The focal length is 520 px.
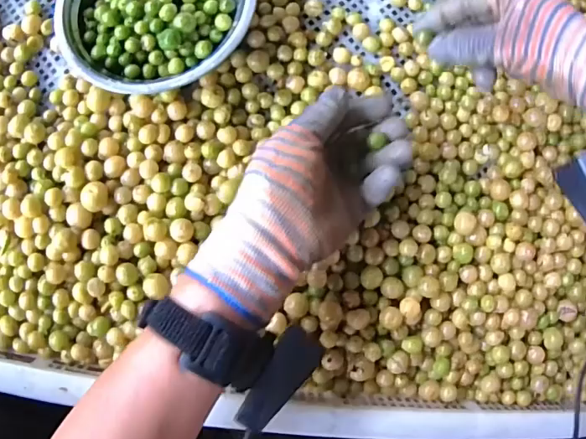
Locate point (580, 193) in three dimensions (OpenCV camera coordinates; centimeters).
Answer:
(17.1, -1.8, 27.6)

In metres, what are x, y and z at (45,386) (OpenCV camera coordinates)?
(-0.193, 0.124, 0.350)

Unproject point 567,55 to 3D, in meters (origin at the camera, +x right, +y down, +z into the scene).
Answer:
(0.158, -0.100, 0.262)

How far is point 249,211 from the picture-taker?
288 millimetres

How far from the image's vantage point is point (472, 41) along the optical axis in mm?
306

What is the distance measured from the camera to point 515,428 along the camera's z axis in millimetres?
375

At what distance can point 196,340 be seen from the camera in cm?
26.6

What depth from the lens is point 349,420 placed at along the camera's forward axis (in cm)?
37.4

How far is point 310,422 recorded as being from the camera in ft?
1.212

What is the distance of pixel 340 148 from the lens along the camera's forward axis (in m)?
0.354

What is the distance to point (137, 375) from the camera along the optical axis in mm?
256

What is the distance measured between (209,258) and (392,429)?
210 mm

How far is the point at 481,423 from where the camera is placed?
0.378 metres
